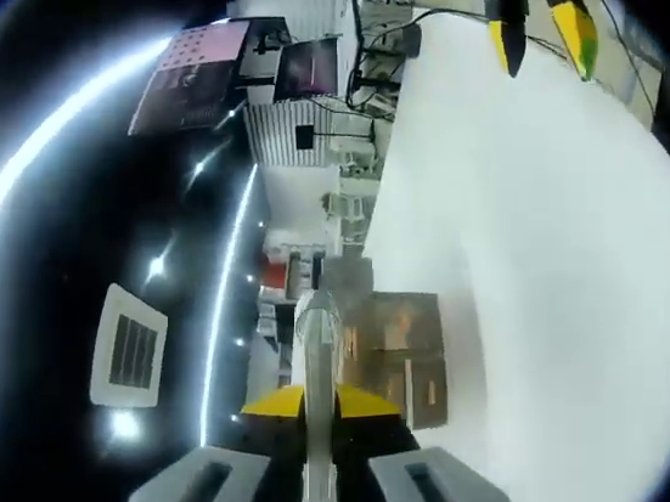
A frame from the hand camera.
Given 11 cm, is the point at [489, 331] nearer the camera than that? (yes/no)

No

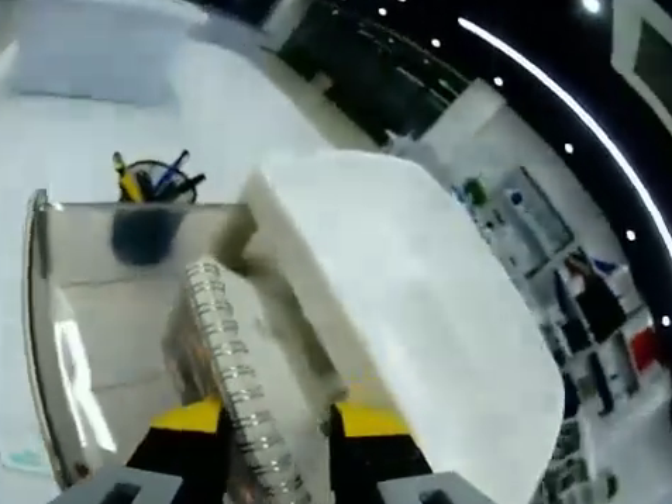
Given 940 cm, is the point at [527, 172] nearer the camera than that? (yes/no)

Yes

